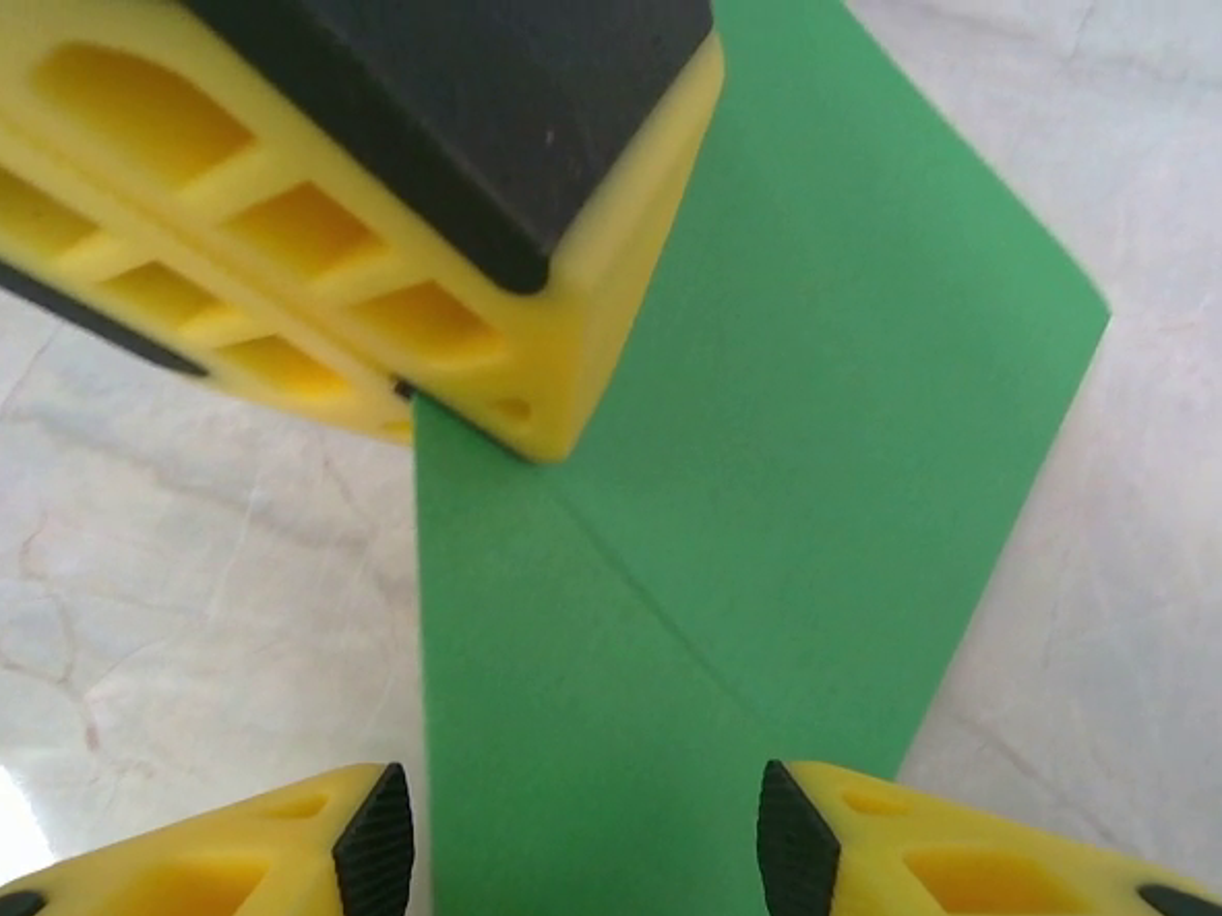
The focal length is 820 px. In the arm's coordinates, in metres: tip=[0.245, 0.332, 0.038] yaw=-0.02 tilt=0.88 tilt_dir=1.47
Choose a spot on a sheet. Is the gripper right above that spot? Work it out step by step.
Sheet: at (749, 520)
Where the gripper would land: (579, 810)
Offset right in the image ≈ 0.025 m
Offset up in the image ≈ 0.040 m
Image right, in the arm's axes = (cos(yaw), sin(yaw)) = (cos(-0.02), sin(-0.02)) = (1.000, -0.020)
Image up, in the arm's axes = (-sin(yaw), cos(yaw)) = (0.020, 1.000)
Move = offset right × image right + offset up × image up = 0.025 × (1.000, -0.020) + 0.040 × (0.020, 1.000) = (0.026, 0.040) m
New position = tip + move = (0.245, 0.332) + (0.026, 0.040) = (0.271, 0.372) m
Length of the move = √(0.026² + 0.040²) = 0.048 m
Lined up (within 0.02 m)? 0.048 ≥ 0.02, so no
